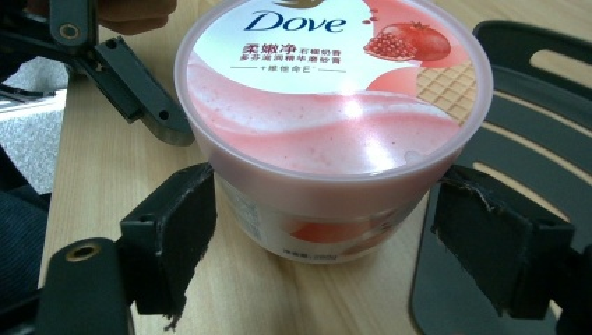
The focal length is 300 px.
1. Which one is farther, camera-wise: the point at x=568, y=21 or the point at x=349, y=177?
the point at x=568, y=21
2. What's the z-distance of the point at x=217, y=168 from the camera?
roughly 3.2 in
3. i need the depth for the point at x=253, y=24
roughly 3.5 in
